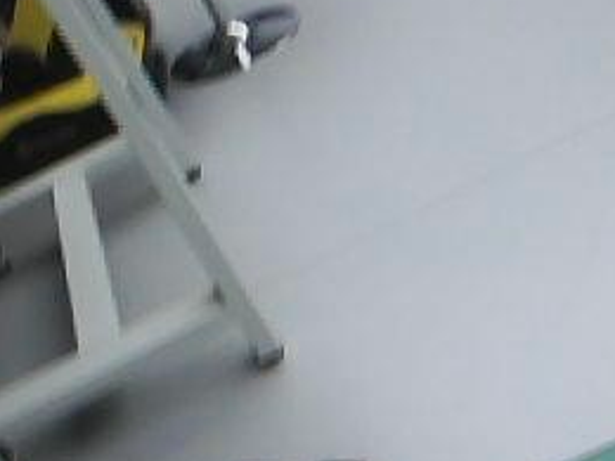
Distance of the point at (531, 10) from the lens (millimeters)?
2816 millimeters
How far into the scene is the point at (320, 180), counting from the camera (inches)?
98.8 inches
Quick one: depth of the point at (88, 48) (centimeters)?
167.1 centimeters
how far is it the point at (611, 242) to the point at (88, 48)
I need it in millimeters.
917 millimeters
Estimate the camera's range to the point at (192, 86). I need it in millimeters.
3197 millimeters
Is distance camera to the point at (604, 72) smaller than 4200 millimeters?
yes
